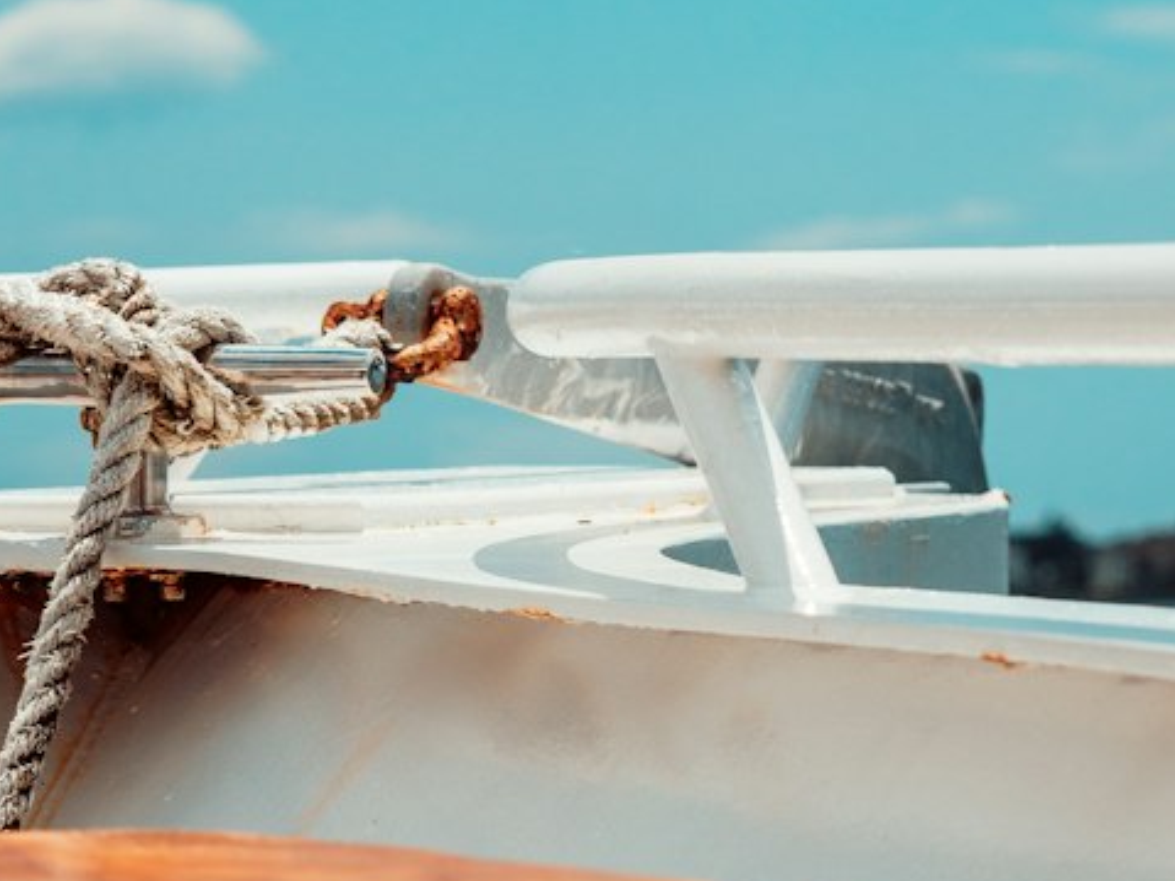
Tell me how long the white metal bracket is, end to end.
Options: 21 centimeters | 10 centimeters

10 centimeters

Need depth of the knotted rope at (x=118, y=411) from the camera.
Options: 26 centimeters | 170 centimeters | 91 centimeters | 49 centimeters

170 centimeters

